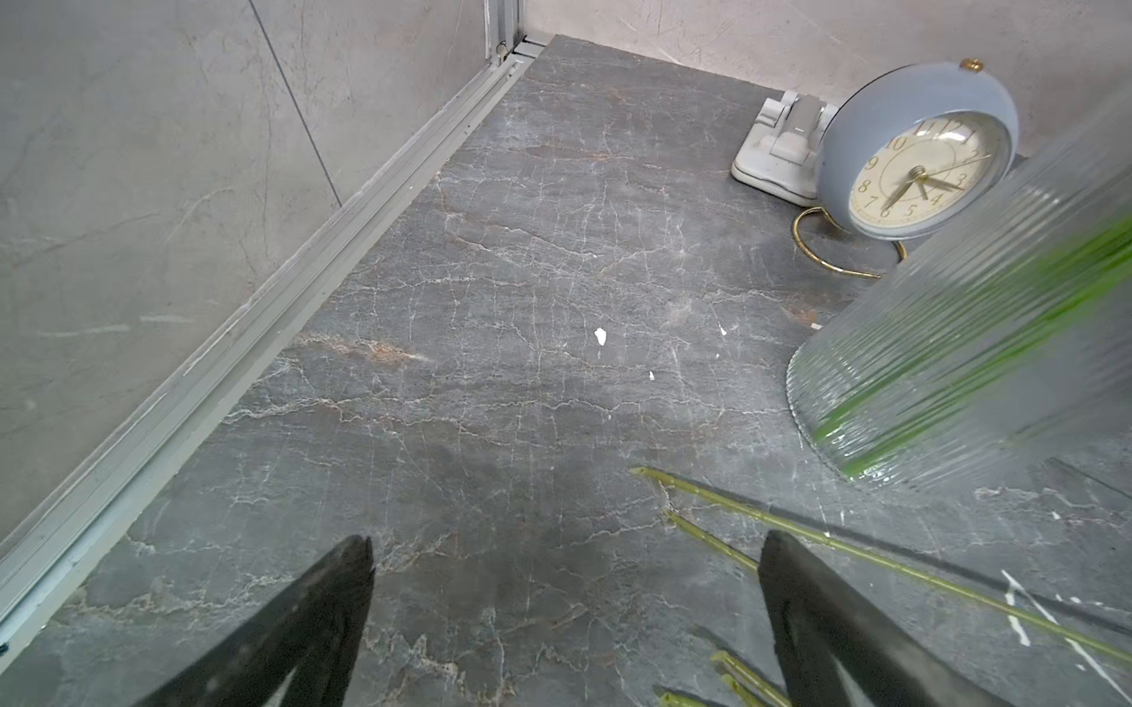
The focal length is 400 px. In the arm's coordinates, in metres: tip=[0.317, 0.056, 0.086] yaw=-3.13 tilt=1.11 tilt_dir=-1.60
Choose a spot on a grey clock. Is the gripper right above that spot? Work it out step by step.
Grey clock: pixel (918, 154)
Spot straight below the gripper: (549, 595)
Offset right in the picture ≈ 0.194 m
Offset up in the picture ≈ 0.189 m
Picture right, in the arm's axes = (cos(yaw), sin(yaw)) = (cos(-3.13), sin(-3.13)) = (-1.000, -0.012)
Picture up, in the arm's axes = (-sin(yaw), cos(yaw)) = (0.012, -1.000)
Move = offset right × picture right + offset up × picture up = 0.194 × (-1.000, -0.012) + 0.189 × (0.012, -1.000) = (-0.192, -0.191) m
Target = tip + move = (0.317, 0.056) + (-0.192, -0.191) = (0.125, -0.135) m
Length of the move = √((-0.192)² + (-0.191)²) = 0.271 m
Lined up (within 0.02 m)? 0.271 ≥ 0.02, so no
